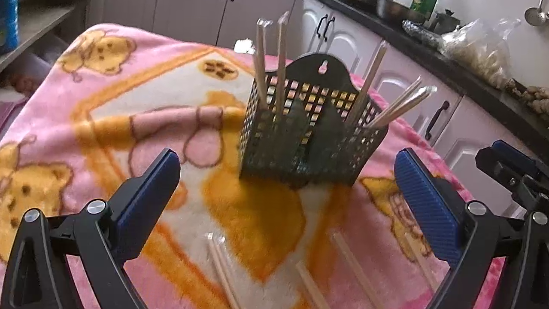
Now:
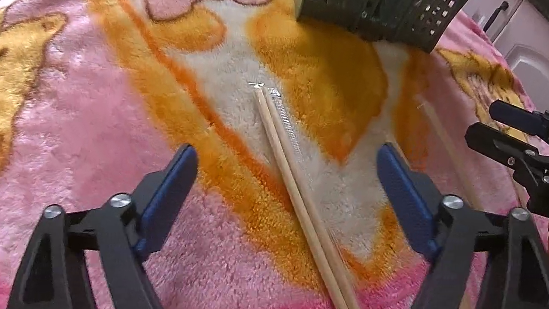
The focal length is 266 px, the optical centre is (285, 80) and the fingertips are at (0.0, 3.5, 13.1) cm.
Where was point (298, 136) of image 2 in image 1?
[236, 266]
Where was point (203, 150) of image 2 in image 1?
[177, 275]
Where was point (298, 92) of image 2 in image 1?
[236, 237]
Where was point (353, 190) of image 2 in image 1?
[272, 297]
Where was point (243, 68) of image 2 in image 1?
[199, 222]
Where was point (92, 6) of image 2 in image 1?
[90, 163]
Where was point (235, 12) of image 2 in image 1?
[193, 175]
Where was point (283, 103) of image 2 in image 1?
[225, 246]
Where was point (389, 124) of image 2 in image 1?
[302, 255]
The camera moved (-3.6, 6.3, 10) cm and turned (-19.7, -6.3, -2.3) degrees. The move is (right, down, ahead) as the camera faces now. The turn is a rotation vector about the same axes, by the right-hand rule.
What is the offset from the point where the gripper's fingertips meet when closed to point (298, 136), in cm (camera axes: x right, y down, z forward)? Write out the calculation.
Match in image 1: (236, 266)
Lens distortion: too large to triangulate
Estimated depth ≈ 15.7 cm
Right of the camera = (x − centre x) × depth / focal length = (298 − 285) × 15.7 / 266 = 0.8 cm
Down from the camera = (y − centre y) × depth / focal length = (136 − 80) × 15.7 / 266 = 3.3 cm
Offset = (right, down, depth) − fingertips = (0.8, 3.3, 15.7) − (0.0, 3.5, 13.1) = (0.8, -0.2, 2.6) cm
Is that point where the fingertips would close? no
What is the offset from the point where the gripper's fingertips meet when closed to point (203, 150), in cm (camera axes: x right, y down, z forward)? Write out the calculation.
Match in image 1: (177, 275)
Lens distortion: too large to triangulate
Estimated depth ≈ 13.4 cm
Right of the camera ≈ -4.4 cm
Down from the camera ≈ 3.7 cm
Offset = (right, down, depth) − fingertips = (-4.4, 3.7, 13.4) − (0.0, 3.5, 13.1) = (-4.4, 0.2, 0.3) cm
Is that point where the fingertips would close? maybe
